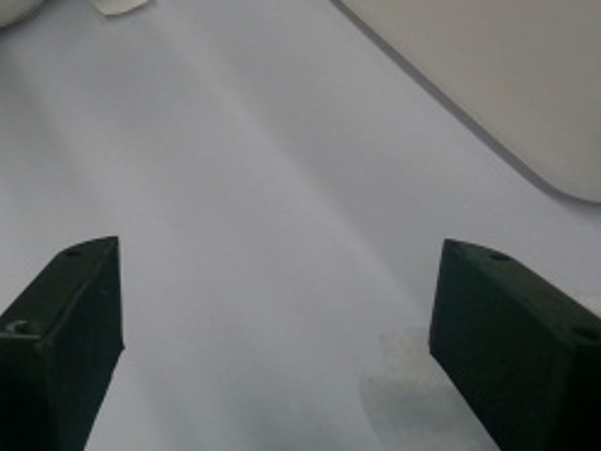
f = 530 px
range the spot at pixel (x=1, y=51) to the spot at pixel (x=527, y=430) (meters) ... 0.35
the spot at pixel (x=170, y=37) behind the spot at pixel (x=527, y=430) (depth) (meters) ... 0.24
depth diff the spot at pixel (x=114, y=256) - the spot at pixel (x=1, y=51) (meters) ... -0.21
